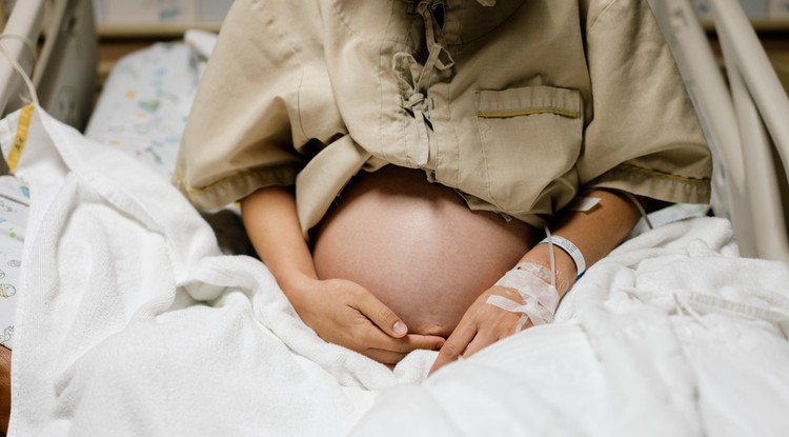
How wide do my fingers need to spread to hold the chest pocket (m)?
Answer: 0.12 m
